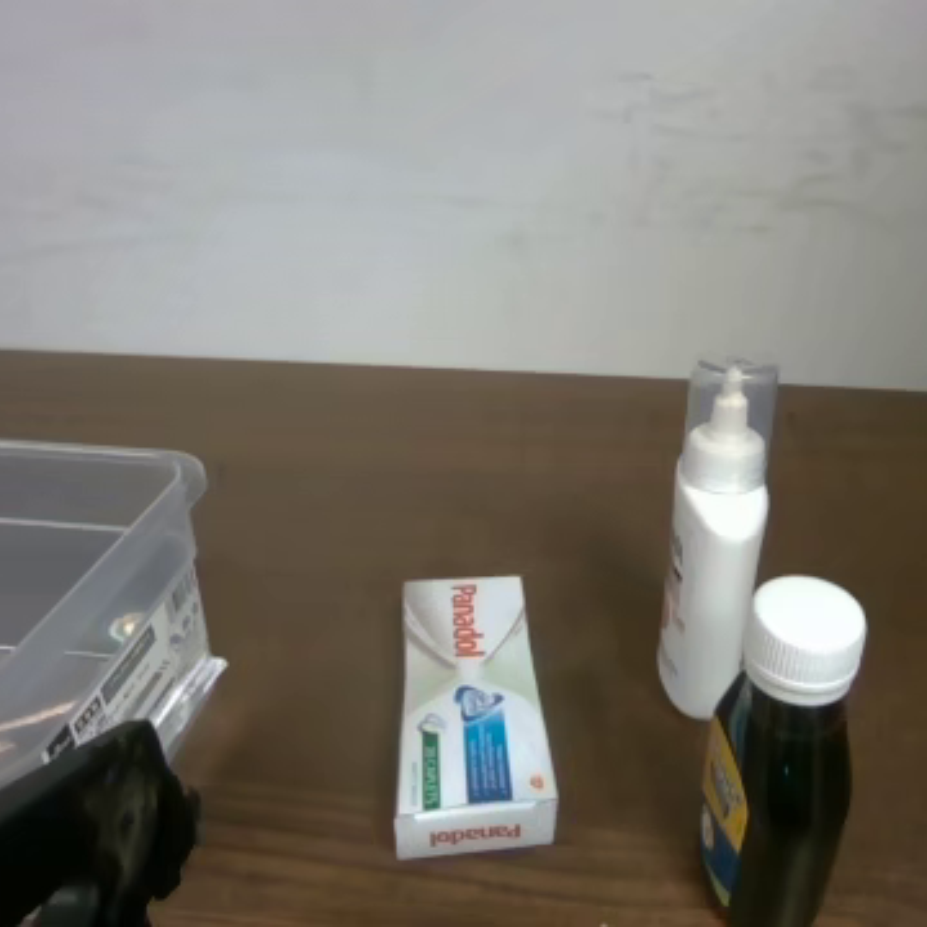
<question>A person stands in front of the camera, facing it. Which of their hands, right or left, is nearer to the white calamine bottle located at (722, 500)?</question>
<answer>left</answer>
<question>Gust hitting the white calamine bottle located at (722, 500) on its outward-facing side: would it move left or right in the photo?</question>
<answer>left</answer>
<question>Pulling a blind down over this picture from the top, which disappears first: the white calamine bottle located at (722, 500) or the dark bottle located at (778, 748)?</question>
<answer>the white calamine bottle</answer>
